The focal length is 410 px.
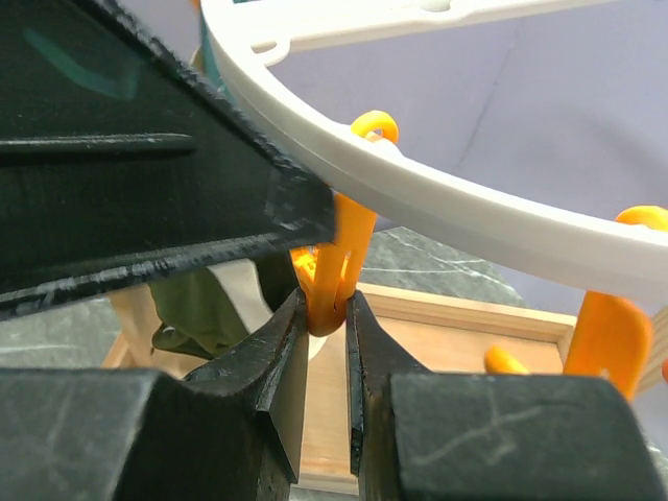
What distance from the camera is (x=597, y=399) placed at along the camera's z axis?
0.03 metres

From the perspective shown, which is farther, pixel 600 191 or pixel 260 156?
pixel 600 191

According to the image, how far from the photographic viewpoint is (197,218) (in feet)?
0.27

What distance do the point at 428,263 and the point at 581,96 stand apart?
309 millimetres

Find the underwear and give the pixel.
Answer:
[193, 308]

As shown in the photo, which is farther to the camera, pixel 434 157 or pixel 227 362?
pixel 434 157

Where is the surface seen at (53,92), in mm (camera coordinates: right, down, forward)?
(-47, -26, 67)

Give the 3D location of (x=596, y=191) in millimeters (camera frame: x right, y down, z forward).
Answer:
(322, -72, 515)

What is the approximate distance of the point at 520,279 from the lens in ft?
2.12

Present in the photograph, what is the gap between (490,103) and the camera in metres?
0.64

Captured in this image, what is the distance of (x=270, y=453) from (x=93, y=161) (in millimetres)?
60

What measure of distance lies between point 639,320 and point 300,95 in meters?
0.45

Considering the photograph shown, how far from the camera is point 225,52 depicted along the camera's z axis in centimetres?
10.9

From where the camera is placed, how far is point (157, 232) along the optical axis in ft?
0.25

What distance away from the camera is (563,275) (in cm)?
8.1

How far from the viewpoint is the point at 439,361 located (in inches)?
20.94

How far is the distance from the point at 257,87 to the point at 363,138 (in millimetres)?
31

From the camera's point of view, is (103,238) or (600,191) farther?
(600,191)
